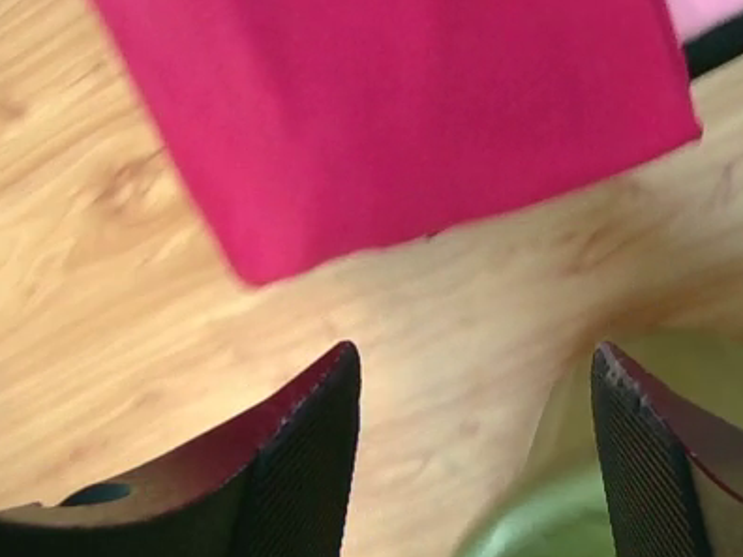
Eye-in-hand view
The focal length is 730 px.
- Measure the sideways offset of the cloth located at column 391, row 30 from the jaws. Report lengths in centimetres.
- I'd say 2.9 cm to the left.
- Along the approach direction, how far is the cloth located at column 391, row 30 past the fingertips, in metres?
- 0.133 m or so.
